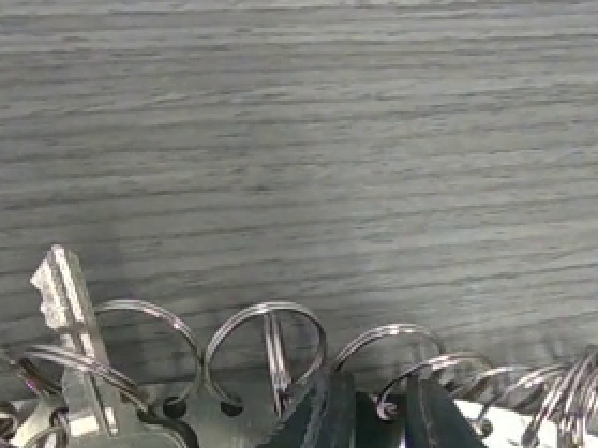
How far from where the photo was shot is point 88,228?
0.153 m

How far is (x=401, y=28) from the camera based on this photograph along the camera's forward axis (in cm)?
16.2

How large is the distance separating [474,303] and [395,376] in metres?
0.021

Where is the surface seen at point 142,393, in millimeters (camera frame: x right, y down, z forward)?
(-27, 30, 150)

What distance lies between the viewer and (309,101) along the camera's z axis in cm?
15.9

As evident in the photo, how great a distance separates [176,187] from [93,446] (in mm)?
47

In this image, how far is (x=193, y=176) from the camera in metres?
0.155

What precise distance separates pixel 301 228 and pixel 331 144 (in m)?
0.017

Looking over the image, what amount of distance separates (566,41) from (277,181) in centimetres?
6.5

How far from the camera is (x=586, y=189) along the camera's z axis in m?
0.165

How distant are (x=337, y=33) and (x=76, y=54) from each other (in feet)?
0.153

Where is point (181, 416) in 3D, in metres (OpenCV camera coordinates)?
(-0.021, 0.035, 0.151)

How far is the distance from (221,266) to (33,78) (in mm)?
45

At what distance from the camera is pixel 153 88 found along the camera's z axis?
155 mm

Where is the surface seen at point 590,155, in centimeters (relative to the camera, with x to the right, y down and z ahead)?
(5.9, -1.4, 16.6)

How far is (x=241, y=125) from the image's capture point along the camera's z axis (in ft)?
0.515

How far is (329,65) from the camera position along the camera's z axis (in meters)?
0.160

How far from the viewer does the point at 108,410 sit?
146 mm
